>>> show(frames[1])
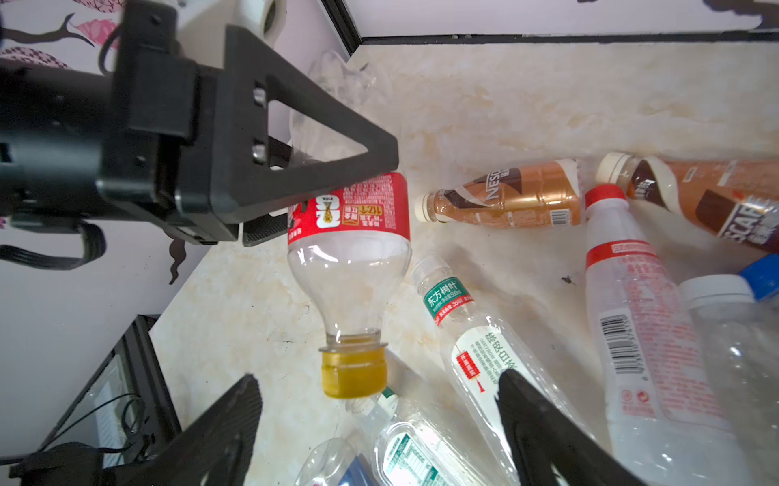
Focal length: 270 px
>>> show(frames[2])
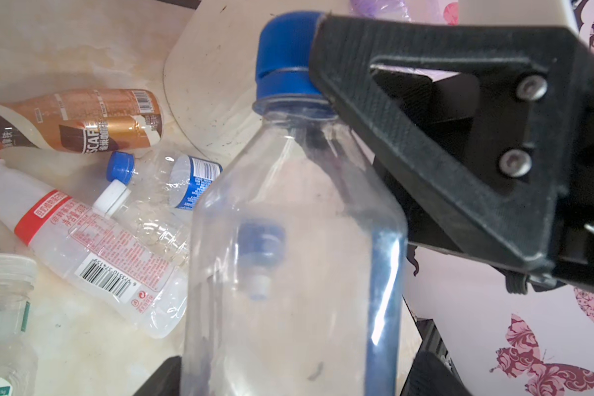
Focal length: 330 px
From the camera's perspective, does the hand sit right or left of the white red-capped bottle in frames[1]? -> left
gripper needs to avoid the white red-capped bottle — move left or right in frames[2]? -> right
